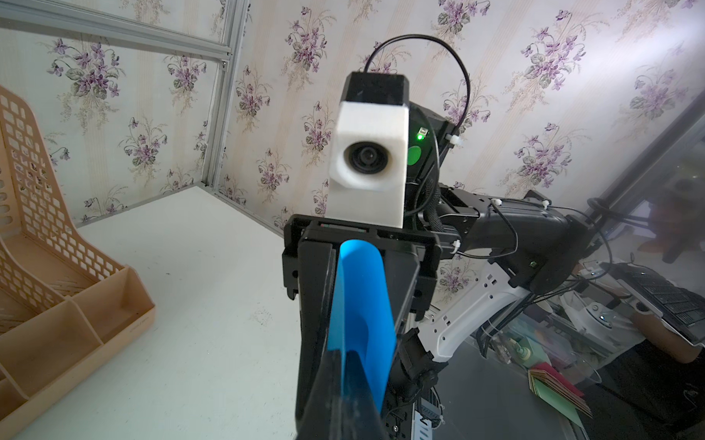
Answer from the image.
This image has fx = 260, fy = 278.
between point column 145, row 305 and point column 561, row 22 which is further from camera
Point column 561, row 22 is the farther one.
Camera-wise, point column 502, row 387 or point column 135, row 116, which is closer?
That's point column 135, row 116.
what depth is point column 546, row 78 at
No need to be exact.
23 inches or so.
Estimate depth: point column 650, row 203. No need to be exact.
Point column 650, row 203 sits about 23 inches away.
